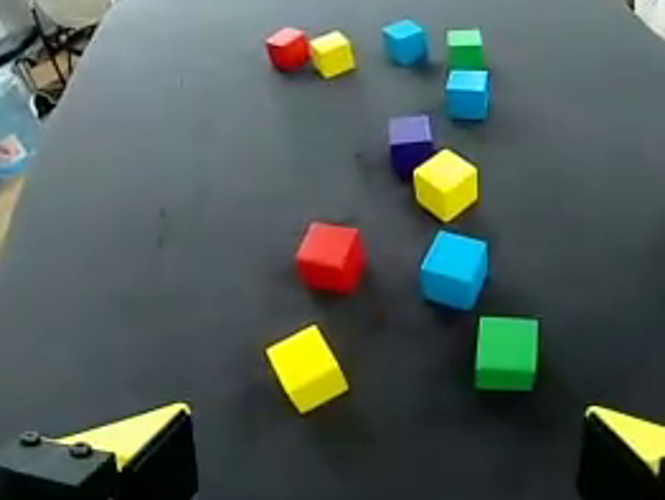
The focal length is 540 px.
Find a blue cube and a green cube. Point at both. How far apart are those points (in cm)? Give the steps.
Blue cube: pixel (458, 260), depth ≈ 29.9 cm
Green cube: pixel (508, 341), depth ≈ 26.1 cm
Gap across the image ≈ 4.4 cm
Depth gap = 29.9 - 26.1 = 3.8 cm
Total distance = √(gap across the image² + depth gap²) = √(4.4² + 3.8²) = 5.8 cm
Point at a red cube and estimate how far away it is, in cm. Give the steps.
Pixel: (328, 252)
Opposite edges: (327, 291), (335, 225)
Size in the image = √((335 - 327)² + (291 - 225)²) = 66 px
Real size ≈ 4.0 cm
Distance = focal length · real size / size in the image = 540 · 4.0 / 66 = 32.7 cm
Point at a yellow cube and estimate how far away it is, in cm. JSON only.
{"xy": [313, 379], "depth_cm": 26.2}
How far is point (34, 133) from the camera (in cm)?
186.4
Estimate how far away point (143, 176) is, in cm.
44.0
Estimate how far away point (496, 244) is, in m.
0.339
